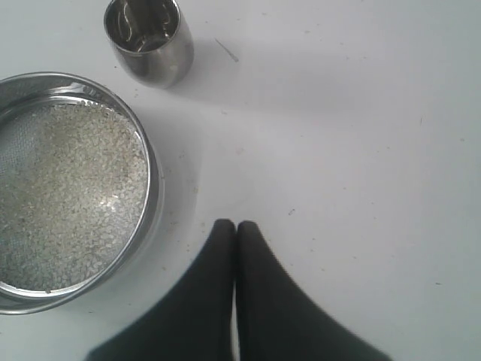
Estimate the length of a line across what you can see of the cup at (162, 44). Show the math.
Actual span ≈ 8.7 cm
Edges: (110, 44), (193, 44)
Span in pixels = 193 - 110 = 83 px
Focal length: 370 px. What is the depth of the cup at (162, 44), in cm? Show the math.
Depth = focal length × actual span / span in pixels = 370 × 8.7 / 83 = 38.8 cm
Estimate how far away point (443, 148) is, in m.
0.382
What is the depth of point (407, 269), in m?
0.350
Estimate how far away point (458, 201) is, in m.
0.365
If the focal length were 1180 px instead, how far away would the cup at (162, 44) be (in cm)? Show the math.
Depth = focal length × actual span / span in pixels = 1180 × 8.7 / 83 = 123.7 cm
